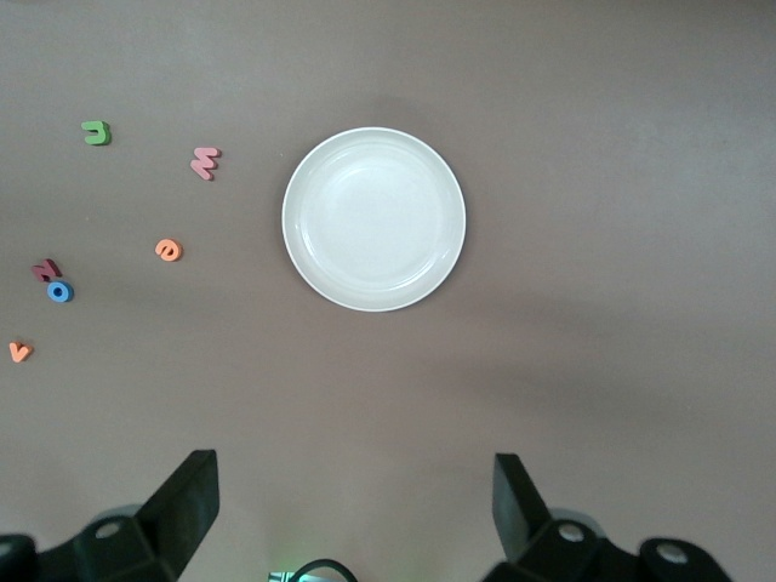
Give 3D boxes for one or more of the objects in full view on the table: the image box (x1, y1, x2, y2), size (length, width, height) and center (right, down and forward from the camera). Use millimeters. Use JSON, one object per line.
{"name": "white plate", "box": [283, 127, 466, 312], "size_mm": [194, 193, 20], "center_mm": [-15, -75, 520]}

